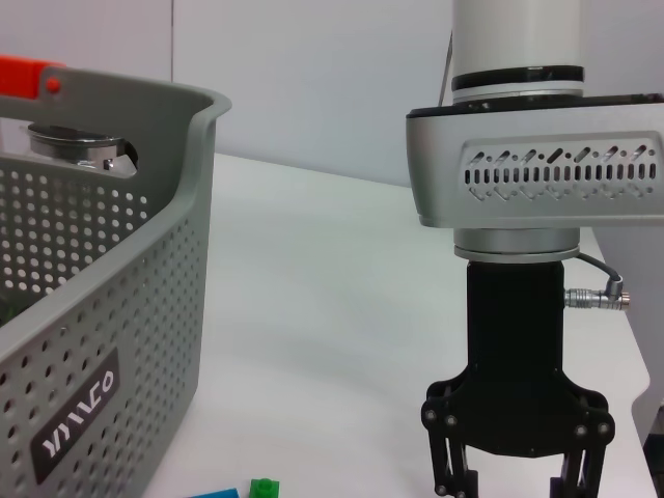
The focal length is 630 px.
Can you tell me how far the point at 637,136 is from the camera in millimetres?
231

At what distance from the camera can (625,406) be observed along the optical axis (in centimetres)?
46.2

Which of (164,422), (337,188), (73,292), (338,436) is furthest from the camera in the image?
(337,188)

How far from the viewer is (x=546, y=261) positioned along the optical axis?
26.1cm

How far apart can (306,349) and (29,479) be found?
27.7 cm

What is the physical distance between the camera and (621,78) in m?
0.788

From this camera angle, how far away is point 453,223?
255mm

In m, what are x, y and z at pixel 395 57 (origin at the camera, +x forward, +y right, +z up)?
(0.826, 0.092, 0.254)

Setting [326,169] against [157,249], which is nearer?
[157,249]

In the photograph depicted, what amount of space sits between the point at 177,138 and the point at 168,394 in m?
0.149

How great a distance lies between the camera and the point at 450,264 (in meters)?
0.654

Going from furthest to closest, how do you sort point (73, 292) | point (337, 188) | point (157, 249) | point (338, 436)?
point (337, 188) → point (338, 436) → point (157, 249) → point (73, 292)

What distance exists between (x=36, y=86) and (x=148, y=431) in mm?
223

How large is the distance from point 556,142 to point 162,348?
0.202m

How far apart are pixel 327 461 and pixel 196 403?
3.69 inches

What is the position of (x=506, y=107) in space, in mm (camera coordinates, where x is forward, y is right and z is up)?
(242, 69, 55)

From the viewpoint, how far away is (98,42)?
0.899m

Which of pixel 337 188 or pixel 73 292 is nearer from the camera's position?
pixel 73 292

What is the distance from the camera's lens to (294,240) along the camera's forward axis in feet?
2.183

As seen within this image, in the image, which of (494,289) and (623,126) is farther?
(494,289)

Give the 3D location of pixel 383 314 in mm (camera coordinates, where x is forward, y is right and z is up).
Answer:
(539, 50, -53)

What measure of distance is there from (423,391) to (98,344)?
26.4 cm

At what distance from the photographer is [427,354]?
19.35 inches
